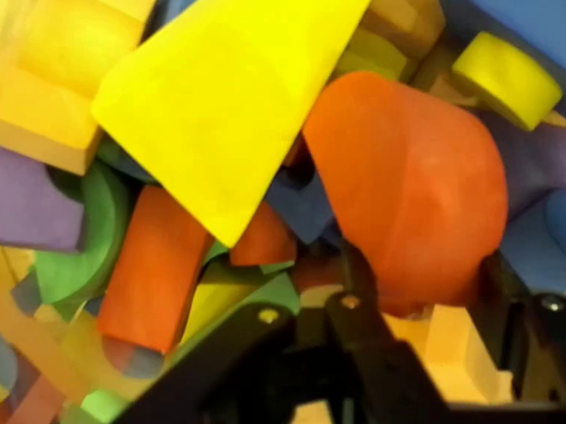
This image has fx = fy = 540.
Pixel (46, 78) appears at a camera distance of 20.6 cm.
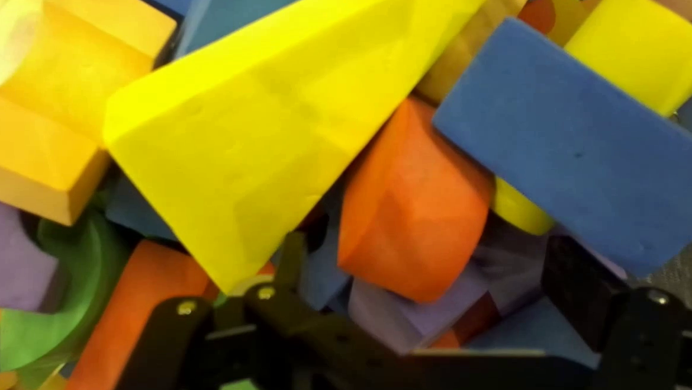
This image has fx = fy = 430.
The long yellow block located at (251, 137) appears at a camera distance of 12.7 cm.
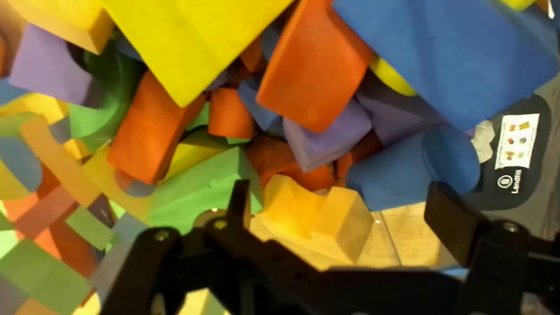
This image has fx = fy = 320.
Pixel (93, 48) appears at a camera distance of 16.2 cm.
